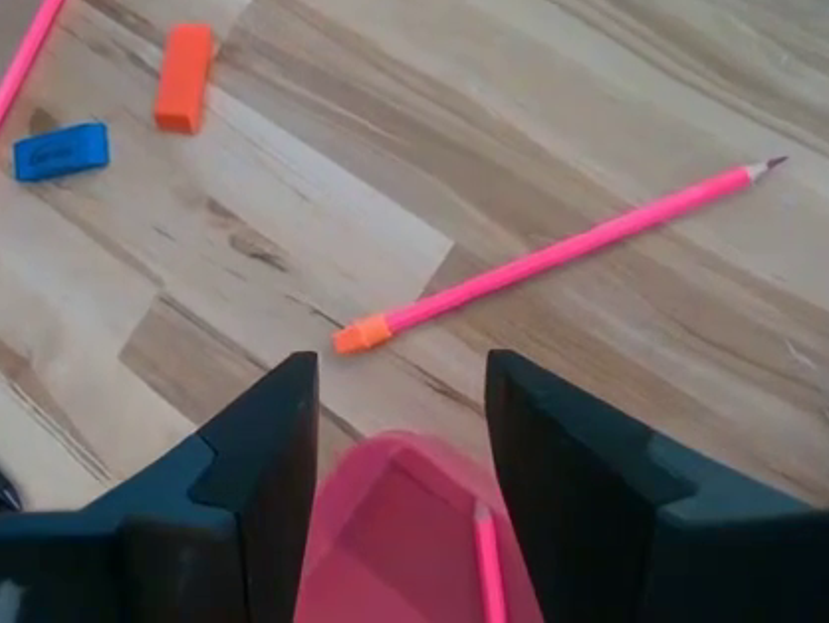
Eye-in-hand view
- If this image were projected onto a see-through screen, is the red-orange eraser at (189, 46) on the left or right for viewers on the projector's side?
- Left.
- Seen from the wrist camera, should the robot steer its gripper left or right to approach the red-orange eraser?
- Left.
